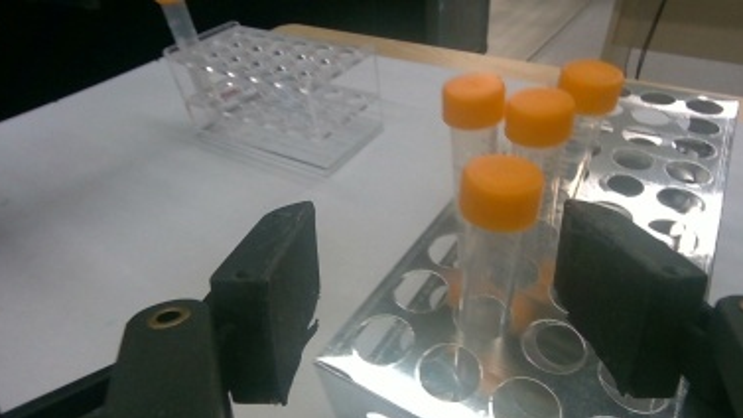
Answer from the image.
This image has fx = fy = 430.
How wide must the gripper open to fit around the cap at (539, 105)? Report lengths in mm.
It's about 20 mm across.

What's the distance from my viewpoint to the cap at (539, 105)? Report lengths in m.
The camera is 0.130 m from the cap at (539, 105).

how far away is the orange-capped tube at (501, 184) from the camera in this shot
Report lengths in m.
Somewhere near 0.103 m.

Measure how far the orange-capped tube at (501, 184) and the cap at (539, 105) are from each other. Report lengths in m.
Around 0.042 m.

